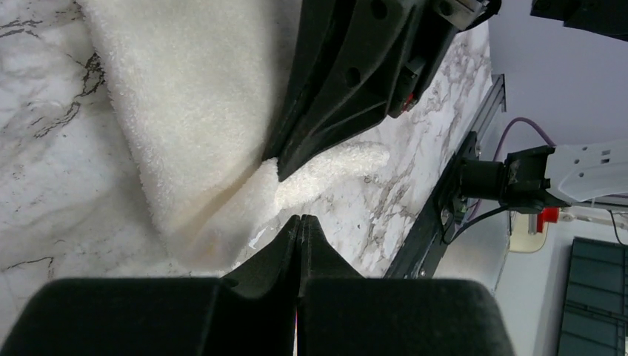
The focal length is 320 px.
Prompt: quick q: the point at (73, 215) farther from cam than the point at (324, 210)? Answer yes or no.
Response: No.

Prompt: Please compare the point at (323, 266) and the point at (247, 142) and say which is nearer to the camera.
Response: The point at (323, 266).

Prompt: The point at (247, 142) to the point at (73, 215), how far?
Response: Approx. 8.8 cm.

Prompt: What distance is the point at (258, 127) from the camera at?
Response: Approx. 18.5 cm.

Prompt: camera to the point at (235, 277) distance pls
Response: Approx. 7.7 cm.

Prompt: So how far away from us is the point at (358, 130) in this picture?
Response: Approx. 20.1 cm.

